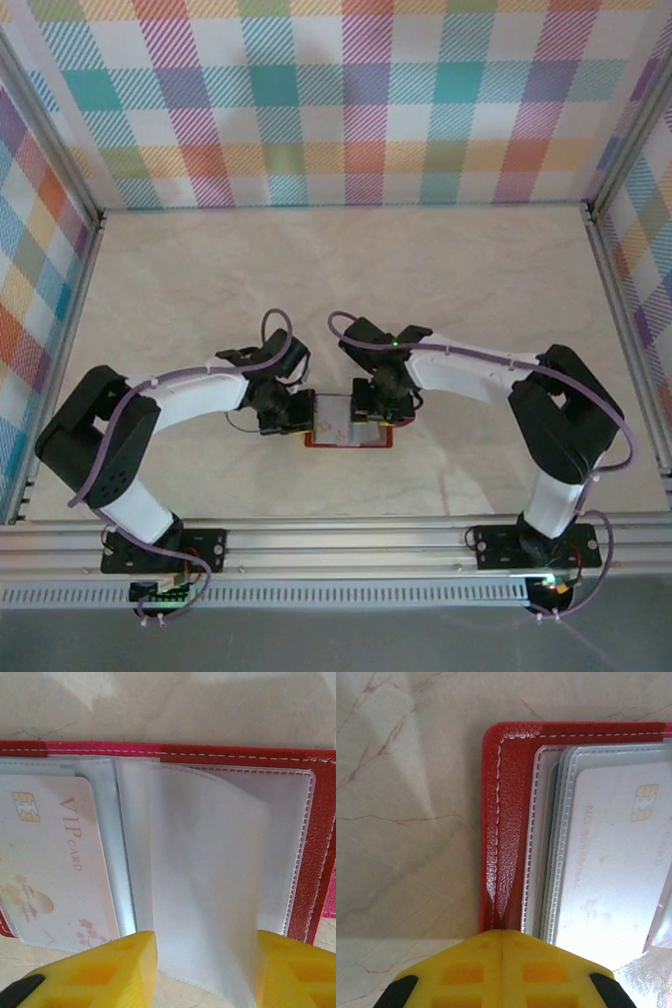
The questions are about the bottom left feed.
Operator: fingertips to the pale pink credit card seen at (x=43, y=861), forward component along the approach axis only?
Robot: 2.7 centimeters.
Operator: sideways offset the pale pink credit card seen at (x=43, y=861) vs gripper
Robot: Roughly 6.4 centimeters left for the pale pink credit card seen at (x=43, y=861).
